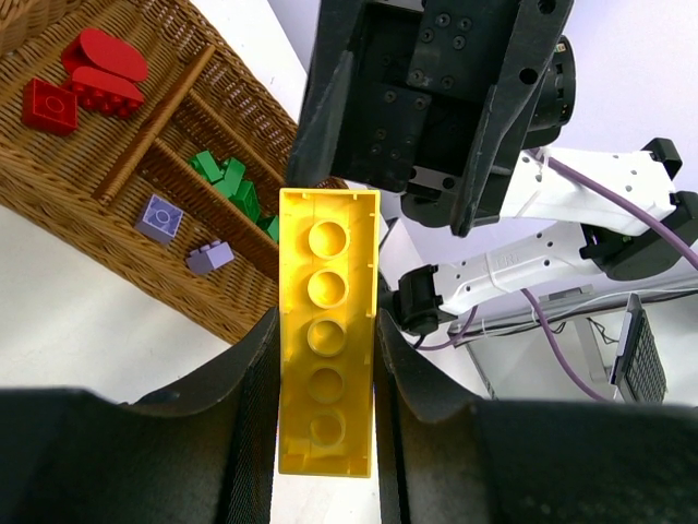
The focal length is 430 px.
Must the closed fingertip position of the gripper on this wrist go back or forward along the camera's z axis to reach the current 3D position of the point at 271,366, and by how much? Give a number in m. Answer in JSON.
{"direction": "back", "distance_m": 0.037}

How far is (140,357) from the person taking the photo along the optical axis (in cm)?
36.5

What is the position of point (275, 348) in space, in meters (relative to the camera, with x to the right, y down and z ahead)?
(-0.020, 0.023, 0.119)

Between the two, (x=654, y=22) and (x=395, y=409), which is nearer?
(x=395, y=409)

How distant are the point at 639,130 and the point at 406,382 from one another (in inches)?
30.68

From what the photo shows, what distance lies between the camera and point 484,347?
1.05 metres

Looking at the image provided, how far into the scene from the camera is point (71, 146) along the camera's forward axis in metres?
0.36

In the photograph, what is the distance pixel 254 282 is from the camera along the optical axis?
49.2 cm

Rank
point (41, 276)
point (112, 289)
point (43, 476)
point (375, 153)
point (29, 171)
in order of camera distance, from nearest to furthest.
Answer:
point (43, 476) → point (375, 153) → point (29, 171) → point (41, 276) → point (112, 289)

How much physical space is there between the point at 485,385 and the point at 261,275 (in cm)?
78.5

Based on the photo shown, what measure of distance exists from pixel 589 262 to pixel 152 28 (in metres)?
0.55

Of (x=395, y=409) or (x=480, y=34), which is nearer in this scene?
(x=395, y=409)

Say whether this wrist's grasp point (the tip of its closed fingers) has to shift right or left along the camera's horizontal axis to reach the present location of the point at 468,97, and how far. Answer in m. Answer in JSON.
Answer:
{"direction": "right", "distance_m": 0.057}

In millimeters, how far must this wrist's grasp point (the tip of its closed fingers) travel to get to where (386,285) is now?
616

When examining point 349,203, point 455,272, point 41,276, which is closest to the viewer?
point 349,203

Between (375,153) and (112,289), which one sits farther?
(112,289)

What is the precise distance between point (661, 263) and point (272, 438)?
46.2 centimetres

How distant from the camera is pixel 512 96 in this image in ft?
0.52

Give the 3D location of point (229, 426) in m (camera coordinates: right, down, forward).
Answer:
(-0.020, 0.028, 0.073)

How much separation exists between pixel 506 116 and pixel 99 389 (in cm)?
34.3

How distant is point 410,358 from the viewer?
0.326ft

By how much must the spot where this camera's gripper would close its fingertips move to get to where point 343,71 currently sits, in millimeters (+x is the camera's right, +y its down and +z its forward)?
(4, -95, 21)

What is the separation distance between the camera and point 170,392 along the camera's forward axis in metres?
0.08

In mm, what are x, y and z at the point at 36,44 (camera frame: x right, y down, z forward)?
(-264, -187, 358)

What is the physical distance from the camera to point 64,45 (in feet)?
1.24

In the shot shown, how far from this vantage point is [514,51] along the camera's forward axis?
16.1 cm

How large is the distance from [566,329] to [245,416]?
94.7 cm
